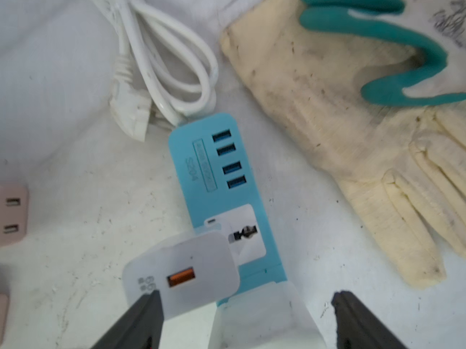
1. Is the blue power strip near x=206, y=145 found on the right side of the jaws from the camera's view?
No.
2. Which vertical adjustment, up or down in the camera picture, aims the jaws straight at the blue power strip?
Up.
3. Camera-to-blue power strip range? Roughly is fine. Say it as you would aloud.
Seventeen centimetres.
